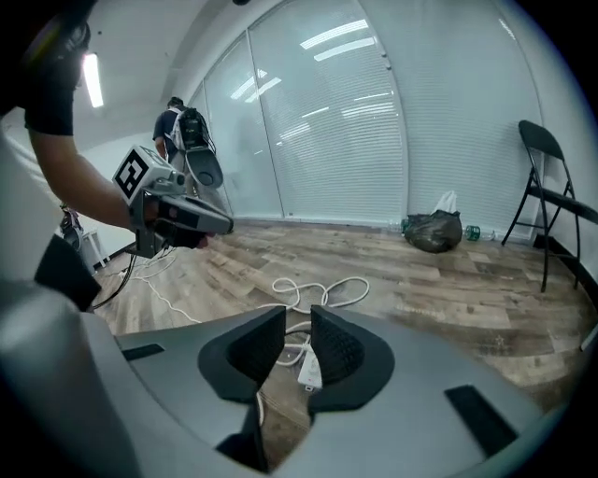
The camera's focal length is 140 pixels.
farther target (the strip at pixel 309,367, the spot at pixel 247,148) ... spot at pixel 247,148
